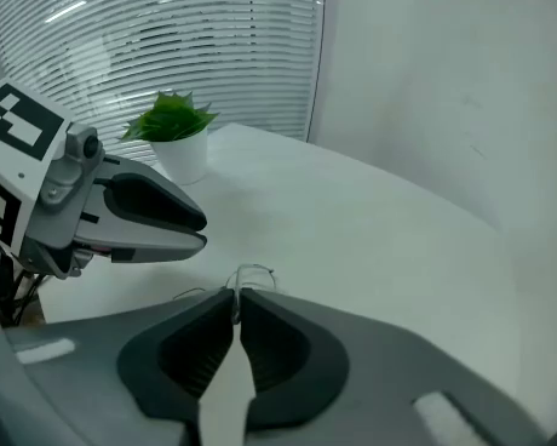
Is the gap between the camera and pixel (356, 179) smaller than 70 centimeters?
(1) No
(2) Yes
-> (2) Yes
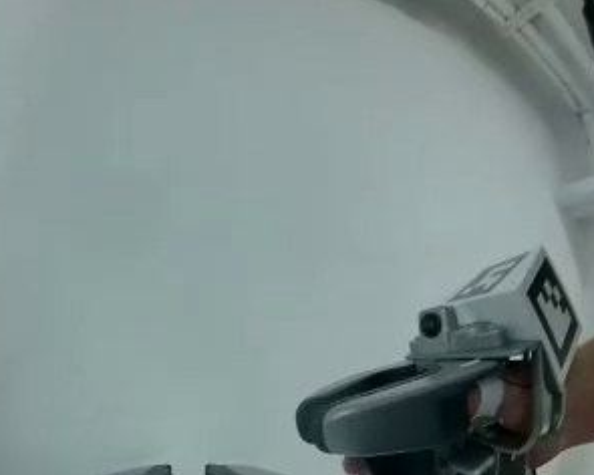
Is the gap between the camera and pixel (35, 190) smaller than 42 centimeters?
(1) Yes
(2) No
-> (2) No
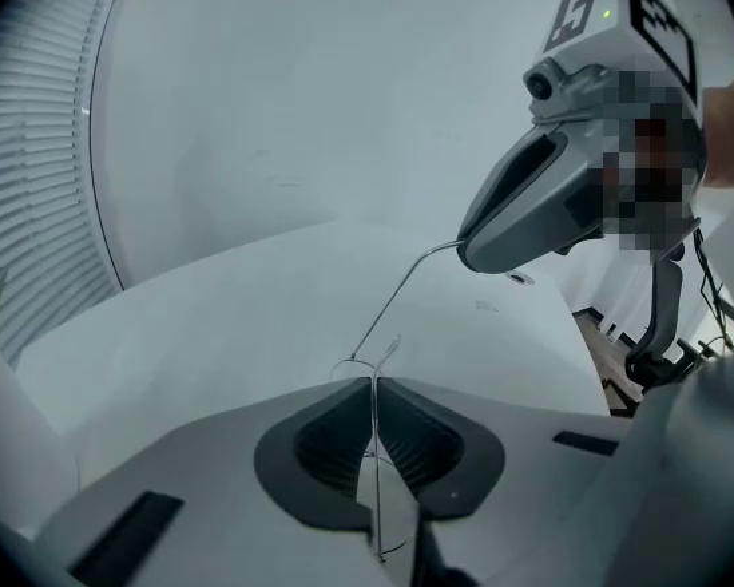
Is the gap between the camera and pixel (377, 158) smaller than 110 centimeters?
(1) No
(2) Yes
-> (2) Yes
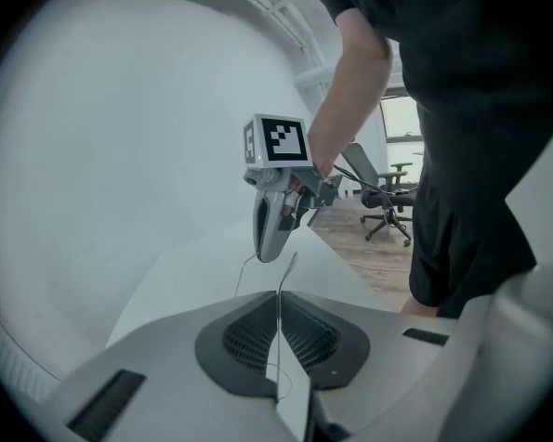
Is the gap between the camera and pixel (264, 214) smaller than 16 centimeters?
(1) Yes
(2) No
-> (2) No
